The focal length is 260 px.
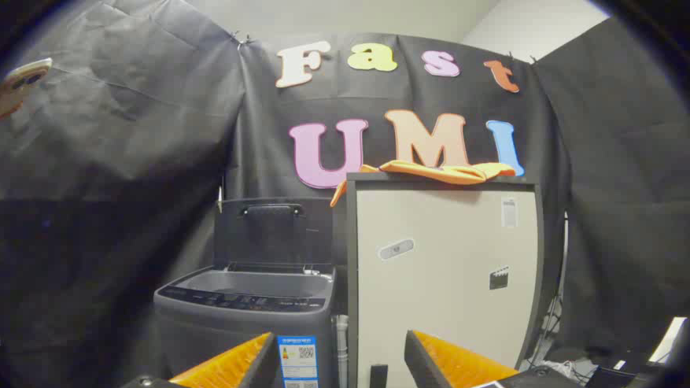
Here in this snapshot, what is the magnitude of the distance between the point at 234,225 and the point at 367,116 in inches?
26.35

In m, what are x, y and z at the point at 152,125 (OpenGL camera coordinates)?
(-0.537, 0.250, -0.557)

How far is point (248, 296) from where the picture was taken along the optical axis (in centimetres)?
41.0

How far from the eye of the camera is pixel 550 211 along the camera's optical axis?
901 millimetres

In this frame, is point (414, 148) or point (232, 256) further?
point (414, 148)

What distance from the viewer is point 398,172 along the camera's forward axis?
1.305 feet

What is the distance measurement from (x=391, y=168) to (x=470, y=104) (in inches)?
34.85

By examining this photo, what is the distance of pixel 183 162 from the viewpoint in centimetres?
68.7

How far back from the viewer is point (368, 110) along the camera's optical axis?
98.3 centimetres

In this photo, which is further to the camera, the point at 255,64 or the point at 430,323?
the point at 255,64

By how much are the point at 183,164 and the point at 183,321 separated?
1.815 ft

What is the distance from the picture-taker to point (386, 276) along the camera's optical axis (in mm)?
371

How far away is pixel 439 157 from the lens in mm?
929

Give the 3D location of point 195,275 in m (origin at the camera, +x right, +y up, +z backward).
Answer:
(-0.381, -0.222, -0.541)

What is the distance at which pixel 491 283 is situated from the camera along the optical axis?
36.4 centimetres

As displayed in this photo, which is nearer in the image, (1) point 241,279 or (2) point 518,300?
(2) point 518,300

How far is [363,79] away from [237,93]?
53.6cm
